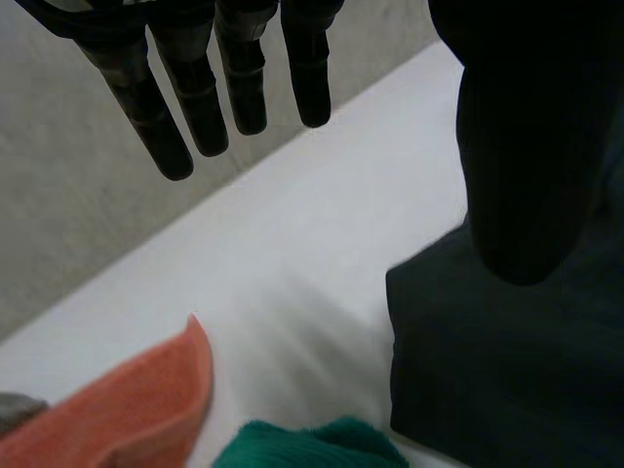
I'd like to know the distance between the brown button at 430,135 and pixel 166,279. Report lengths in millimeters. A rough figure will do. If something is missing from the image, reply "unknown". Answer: unknown
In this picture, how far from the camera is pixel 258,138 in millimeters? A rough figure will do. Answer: 693 millimeters
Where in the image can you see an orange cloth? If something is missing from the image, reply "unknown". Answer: 128,409
